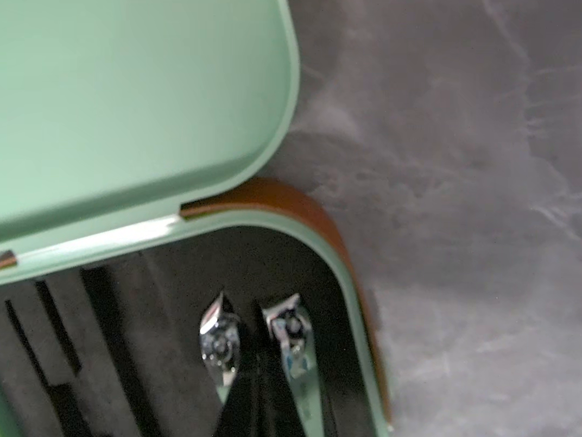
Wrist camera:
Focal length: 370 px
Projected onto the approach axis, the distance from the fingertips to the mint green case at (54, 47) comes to 2.7 cm.
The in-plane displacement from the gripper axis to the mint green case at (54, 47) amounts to 4.5 cm left and 7.3 cm up.
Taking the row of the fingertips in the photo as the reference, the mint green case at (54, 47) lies above it.
